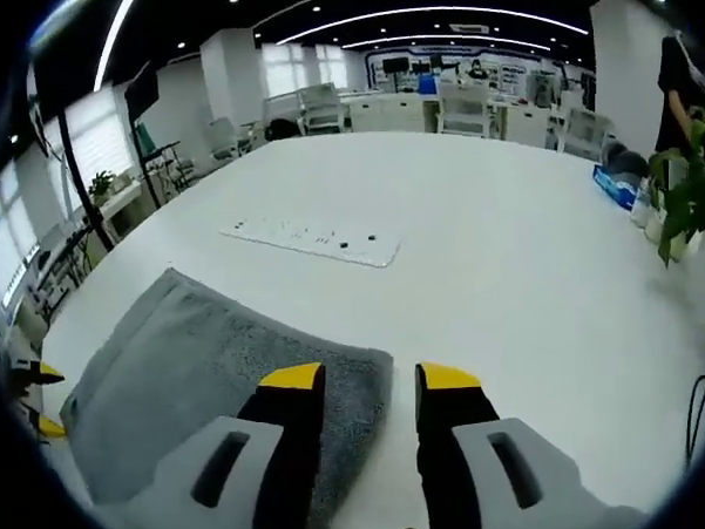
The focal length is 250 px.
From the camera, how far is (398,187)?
15.50 inches

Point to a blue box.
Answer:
(619,188)

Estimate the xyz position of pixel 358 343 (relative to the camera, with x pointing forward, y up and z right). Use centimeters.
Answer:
(19.3, -6.3, 0.4)

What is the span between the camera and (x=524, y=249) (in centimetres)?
23.7

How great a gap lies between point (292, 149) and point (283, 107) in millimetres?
2181

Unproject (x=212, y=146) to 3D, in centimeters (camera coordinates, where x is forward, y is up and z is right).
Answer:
(274.9, 160.4, -194.9)

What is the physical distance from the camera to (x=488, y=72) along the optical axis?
12.021ft

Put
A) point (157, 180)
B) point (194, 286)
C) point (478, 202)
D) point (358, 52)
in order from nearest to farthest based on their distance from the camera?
point (194, 286)
point (478, 202)
point (157, 180)
point (358, 52)

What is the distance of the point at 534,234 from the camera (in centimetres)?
25.4

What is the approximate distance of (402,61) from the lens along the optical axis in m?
4.045

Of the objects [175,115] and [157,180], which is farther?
[175,115]

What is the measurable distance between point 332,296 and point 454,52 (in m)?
6.737

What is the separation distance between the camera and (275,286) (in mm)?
258

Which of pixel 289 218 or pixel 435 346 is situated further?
pixel 289 218

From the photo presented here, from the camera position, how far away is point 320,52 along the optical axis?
4492 millimetres

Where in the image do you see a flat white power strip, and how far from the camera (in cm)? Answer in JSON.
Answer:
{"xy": [314, 237], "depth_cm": 31.7}

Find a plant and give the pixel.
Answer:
[690,197]

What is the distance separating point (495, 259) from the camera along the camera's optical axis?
235 millimetres

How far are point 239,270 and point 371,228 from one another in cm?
17.5

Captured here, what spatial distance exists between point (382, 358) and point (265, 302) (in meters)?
0.135
